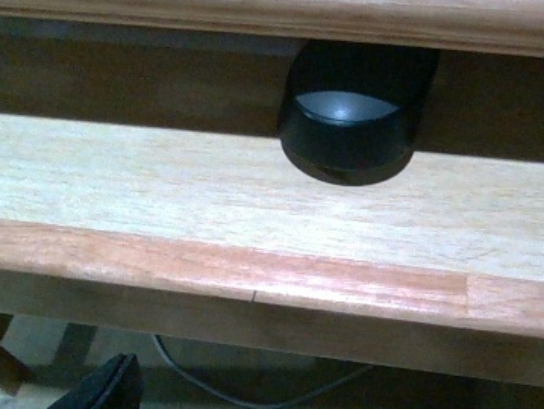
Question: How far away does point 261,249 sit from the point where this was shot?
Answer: 9.4 inches.

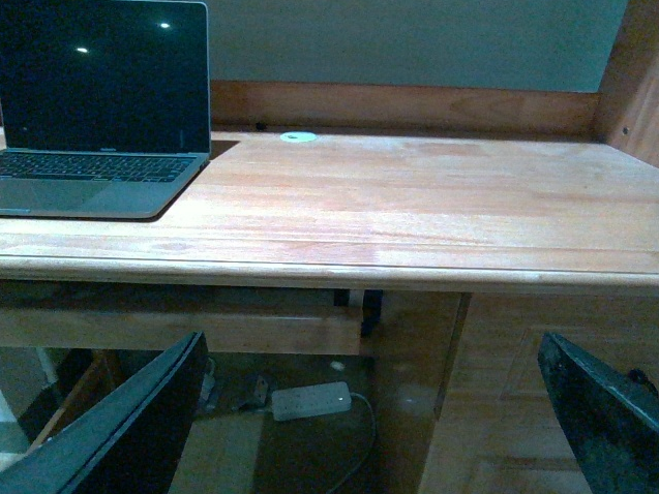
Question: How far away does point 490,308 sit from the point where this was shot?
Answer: 14.5 inches.

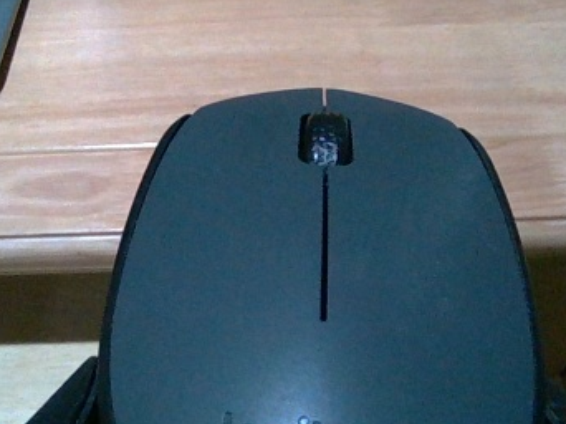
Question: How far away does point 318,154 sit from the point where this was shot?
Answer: 3.7 inches.

